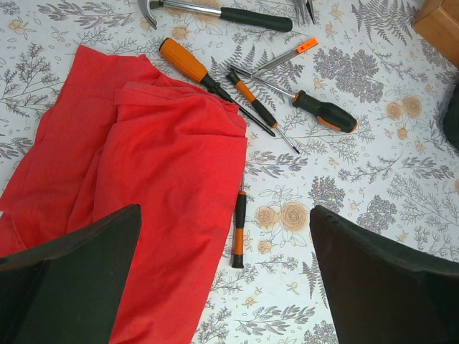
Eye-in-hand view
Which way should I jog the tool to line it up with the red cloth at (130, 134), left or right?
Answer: left
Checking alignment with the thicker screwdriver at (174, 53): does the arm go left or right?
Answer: left
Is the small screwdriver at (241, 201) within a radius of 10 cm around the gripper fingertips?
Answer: no
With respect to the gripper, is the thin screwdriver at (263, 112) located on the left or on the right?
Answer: right
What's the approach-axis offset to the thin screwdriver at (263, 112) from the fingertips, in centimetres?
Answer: about 22.3 cm
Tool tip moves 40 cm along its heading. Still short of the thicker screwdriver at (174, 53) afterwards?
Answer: no
